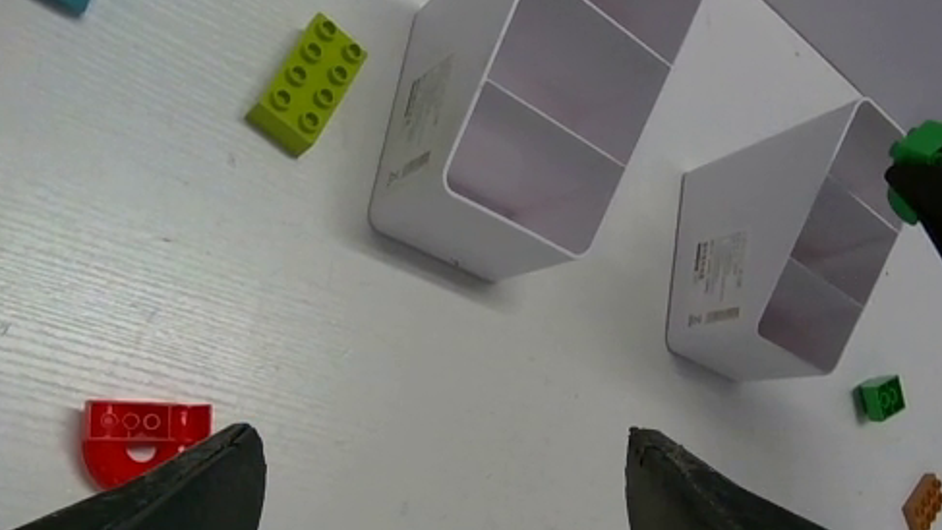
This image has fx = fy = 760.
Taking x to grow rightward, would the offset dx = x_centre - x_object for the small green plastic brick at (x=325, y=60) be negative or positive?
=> positive
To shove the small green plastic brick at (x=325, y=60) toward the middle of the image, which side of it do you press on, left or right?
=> left
